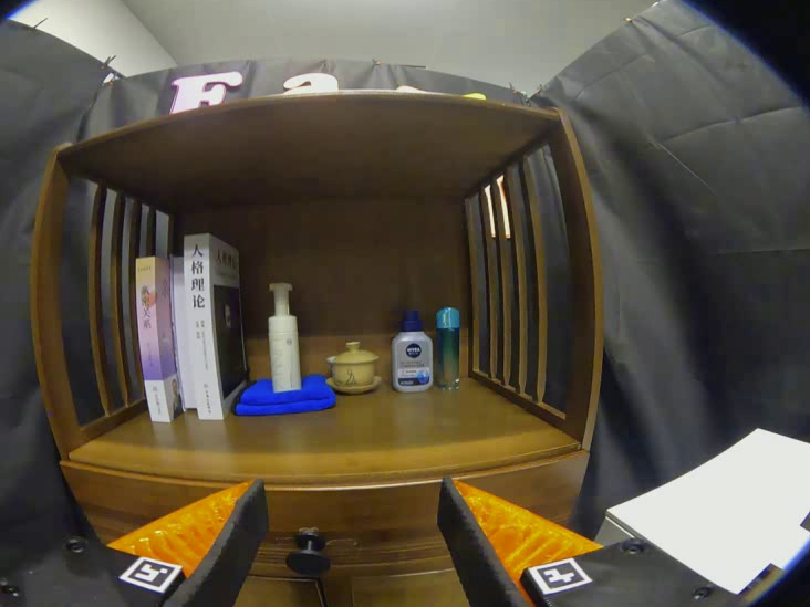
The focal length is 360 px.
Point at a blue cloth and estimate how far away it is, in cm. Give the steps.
Location: (312, 398)
Opposite edges: (239, 399), (332, 391)
Span in the image = sqrt((332 - 239)**2 + (399 - 391)**2) = 93 px
Physical span ~ 12.1 cm
Distance = focal length * physical span / span in the image = 360 * 12.1 / 93 = 46.8 cm
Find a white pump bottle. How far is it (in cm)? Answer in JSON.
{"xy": [282, 330], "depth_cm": 50.1}
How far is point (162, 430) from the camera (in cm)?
36.8
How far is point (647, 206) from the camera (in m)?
0.77
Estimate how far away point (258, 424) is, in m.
0.41
